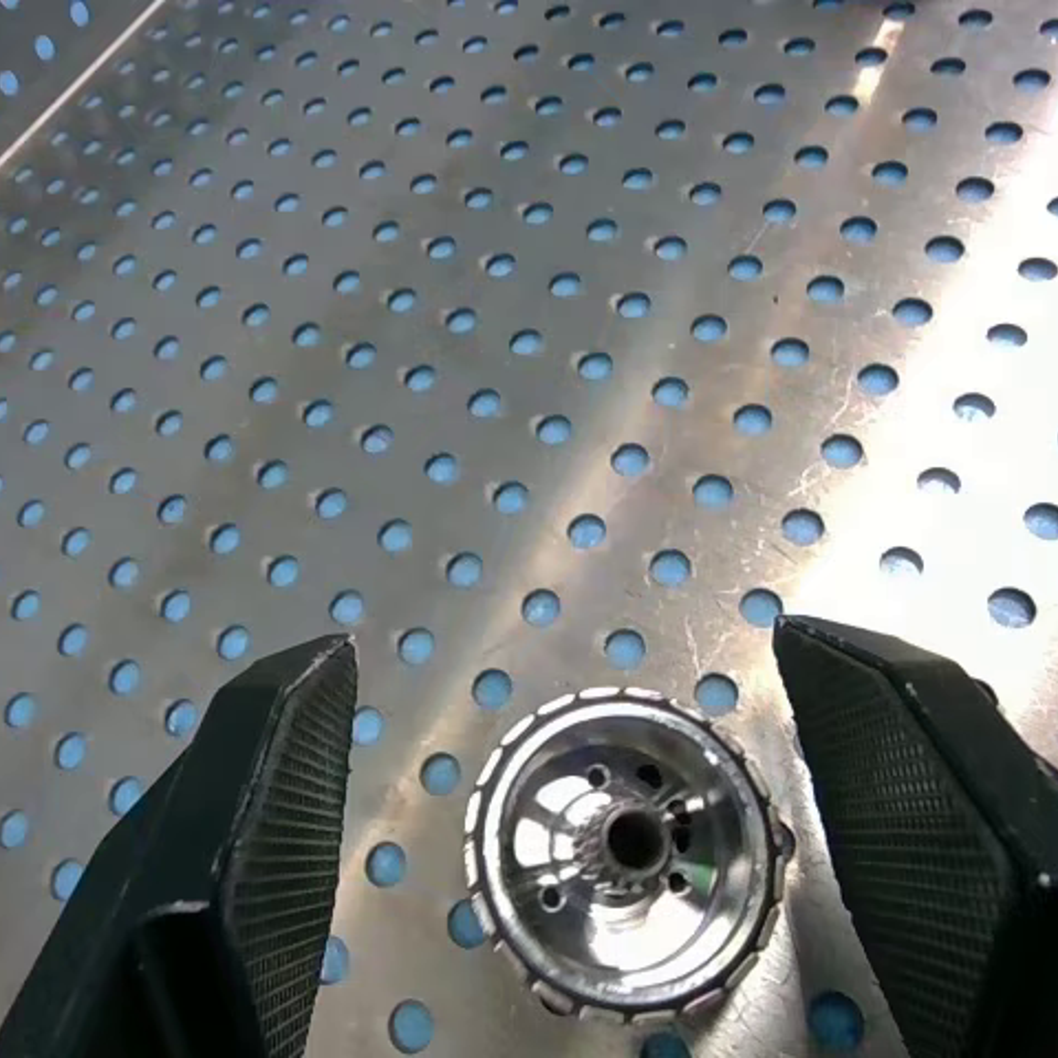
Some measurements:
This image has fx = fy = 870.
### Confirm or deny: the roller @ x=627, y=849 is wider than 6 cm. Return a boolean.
false

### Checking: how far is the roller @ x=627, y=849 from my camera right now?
11.0 cm

